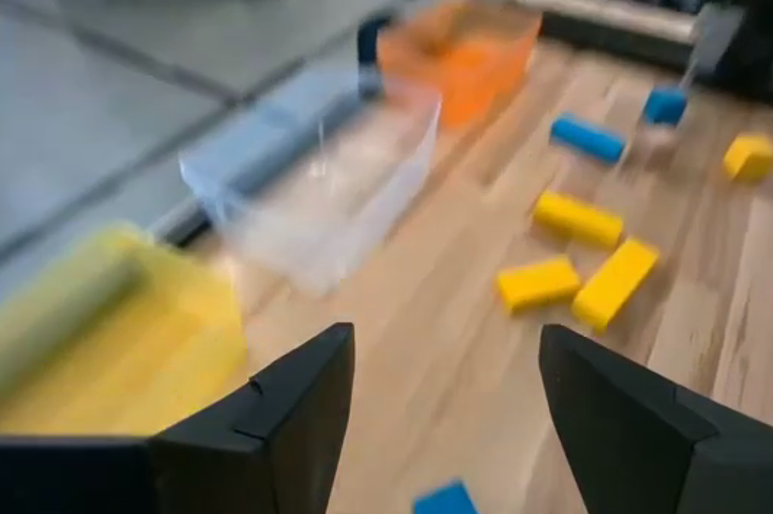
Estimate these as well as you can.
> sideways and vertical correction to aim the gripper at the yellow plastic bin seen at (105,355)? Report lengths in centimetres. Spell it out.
Twenty-three centimetres left / twelve centimetres down.
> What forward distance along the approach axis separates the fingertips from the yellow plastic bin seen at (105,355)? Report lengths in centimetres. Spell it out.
Nineteen centimetres.
